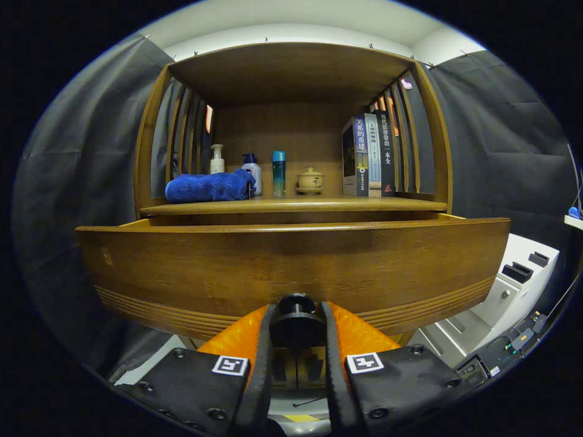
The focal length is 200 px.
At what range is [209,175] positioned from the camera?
356 millimetres

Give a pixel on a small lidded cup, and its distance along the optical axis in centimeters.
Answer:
(310, 180), 55.1 centimeters

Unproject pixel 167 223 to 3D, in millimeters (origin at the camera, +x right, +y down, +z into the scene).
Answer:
(-227, 8, 313)

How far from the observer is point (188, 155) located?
456mm

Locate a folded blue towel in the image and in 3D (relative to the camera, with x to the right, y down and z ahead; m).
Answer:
[209, 187], at (-0.155, -0.069, 0.349)

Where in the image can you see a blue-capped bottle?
(252, 169)

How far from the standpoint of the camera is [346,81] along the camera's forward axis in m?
0.416

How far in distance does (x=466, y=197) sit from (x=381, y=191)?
100.1cm

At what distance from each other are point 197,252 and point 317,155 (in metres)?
0.570

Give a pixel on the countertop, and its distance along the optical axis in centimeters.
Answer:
(294,206), 27.9 centimeters

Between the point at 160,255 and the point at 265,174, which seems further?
the point at 265,174

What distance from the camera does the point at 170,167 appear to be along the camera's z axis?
375mm

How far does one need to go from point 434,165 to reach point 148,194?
544mm

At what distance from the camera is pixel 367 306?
157mm

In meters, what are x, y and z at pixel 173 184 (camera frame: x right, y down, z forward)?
(-0.234, -0.080, 0.340)

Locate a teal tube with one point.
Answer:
(279, 172)

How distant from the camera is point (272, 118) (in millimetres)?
601

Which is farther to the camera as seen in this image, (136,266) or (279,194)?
(279,194)

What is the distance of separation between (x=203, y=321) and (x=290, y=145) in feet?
2.015

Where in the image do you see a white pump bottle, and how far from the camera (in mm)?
[217, 159], 562 mm

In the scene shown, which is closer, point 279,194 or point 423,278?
point 423,278

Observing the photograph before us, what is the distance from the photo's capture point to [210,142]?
582 mm

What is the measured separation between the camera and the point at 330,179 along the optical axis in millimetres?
641
